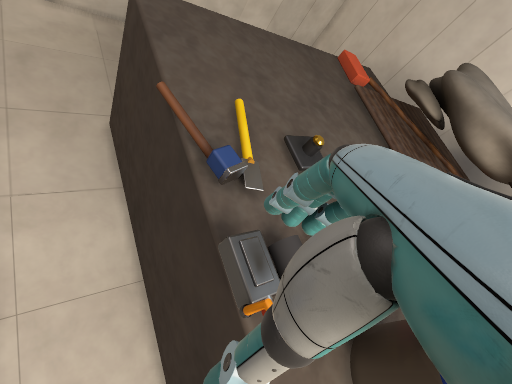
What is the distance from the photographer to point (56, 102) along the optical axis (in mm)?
1334

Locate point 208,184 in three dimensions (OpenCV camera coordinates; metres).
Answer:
(-0.114, -0.018, 0.646)

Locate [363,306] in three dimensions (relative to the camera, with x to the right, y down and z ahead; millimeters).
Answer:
(33, 35, 82)

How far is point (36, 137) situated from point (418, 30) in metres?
2.48

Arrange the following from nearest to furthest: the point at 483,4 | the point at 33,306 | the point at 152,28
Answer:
the point at 152,28
the point at 33,306
the point at 483,4

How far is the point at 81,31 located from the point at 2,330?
1.65m

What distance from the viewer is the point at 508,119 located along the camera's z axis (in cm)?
105.1

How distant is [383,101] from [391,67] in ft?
2.89

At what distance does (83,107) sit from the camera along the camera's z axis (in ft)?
4.58

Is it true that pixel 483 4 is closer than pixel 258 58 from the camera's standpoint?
No

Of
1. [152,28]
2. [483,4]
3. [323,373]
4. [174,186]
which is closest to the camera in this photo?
[323,373]

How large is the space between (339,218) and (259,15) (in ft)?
8.17

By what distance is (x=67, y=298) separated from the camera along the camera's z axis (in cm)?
97.8

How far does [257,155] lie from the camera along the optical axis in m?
0.79

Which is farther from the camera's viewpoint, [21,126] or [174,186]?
[21,126]

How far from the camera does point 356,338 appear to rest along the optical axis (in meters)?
0.63

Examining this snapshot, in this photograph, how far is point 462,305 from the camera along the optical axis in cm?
5.4

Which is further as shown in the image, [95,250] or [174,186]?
[95,250]

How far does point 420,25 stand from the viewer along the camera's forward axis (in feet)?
6.39

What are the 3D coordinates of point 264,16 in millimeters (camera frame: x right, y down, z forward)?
(71, -1465, 2244)

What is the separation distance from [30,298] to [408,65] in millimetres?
2589

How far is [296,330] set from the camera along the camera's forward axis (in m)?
0.10

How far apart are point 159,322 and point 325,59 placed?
1489 millimetres
